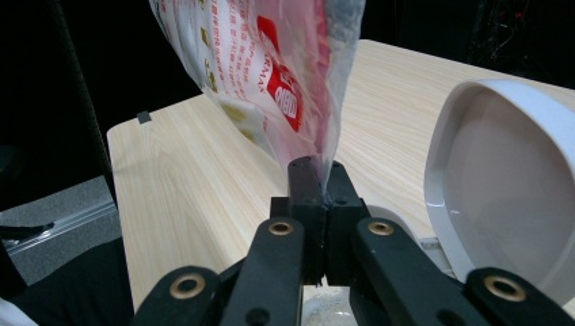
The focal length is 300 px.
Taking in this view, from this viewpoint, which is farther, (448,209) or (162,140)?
(162,140)

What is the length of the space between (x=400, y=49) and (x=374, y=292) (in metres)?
0.66

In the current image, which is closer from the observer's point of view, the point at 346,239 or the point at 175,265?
the point at 346,239

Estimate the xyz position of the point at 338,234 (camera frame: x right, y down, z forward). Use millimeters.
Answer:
(14, 19, 80)

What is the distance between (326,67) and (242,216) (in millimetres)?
256

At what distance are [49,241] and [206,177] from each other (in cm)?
119.3

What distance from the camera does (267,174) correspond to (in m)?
0.36

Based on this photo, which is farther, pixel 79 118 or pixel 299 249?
pixel 79 118

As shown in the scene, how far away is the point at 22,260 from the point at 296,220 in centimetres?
147.8

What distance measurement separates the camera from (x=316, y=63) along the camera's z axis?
0.08 meters

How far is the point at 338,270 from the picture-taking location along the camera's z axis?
0.08 m

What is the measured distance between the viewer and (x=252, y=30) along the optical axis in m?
0.10

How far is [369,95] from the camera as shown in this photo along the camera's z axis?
0.48 meters

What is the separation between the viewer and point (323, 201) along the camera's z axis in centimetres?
8.3

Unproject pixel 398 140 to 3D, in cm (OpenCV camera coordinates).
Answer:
(14.2, -2.8, 37.6)

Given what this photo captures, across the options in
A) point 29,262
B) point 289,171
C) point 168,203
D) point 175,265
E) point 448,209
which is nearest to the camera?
point 289,171

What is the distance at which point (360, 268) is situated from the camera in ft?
0.24

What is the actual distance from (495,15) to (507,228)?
1927 millimetres

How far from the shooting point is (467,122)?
0.399 feet

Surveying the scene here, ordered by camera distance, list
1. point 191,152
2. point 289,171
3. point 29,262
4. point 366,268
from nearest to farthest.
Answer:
point 366,268, point 289,171, point 191,152, point 29,262

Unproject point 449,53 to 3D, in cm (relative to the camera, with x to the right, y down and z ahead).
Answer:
(79.7, -53.4, 143.5)

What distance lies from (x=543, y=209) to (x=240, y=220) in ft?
0.84

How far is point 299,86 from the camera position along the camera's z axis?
9.2 cm
